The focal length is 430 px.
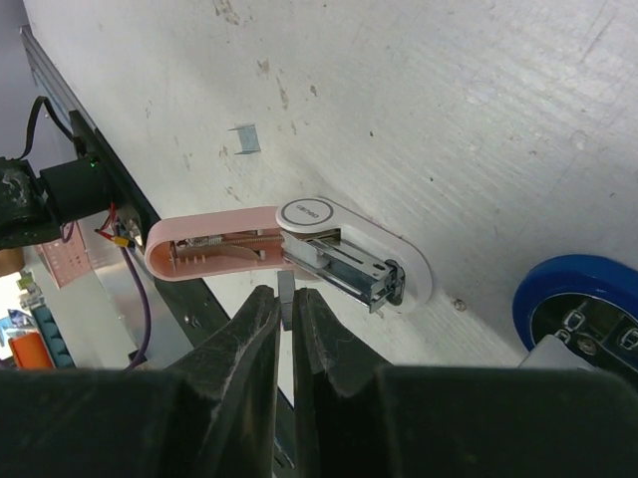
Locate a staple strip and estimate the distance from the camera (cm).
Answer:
(285,279), 15.2 cm

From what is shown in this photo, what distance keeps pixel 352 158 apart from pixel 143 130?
9.42 inches

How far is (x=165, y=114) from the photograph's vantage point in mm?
288

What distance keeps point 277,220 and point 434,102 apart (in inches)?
3.02

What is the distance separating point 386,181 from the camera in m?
0.15

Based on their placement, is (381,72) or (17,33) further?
(17,33)

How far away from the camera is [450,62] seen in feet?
0.39

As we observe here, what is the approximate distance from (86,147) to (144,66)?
25.3 centimetres

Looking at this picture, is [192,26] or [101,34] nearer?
[192,26]

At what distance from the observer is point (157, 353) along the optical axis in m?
0.67

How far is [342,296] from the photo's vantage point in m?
0.20

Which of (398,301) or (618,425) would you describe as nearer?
(618,425)

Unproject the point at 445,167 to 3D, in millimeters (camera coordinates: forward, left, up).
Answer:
(133, -38, 22)

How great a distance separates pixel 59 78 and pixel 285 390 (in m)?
0.47

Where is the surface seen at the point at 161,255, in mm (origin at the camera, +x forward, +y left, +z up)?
(168, 62, -7)

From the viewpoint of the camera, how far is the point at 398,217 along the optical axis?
157 millimetres

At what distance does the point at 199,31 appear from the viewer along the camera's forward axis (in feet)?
0.70

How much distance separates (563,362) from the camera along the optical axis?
96mm
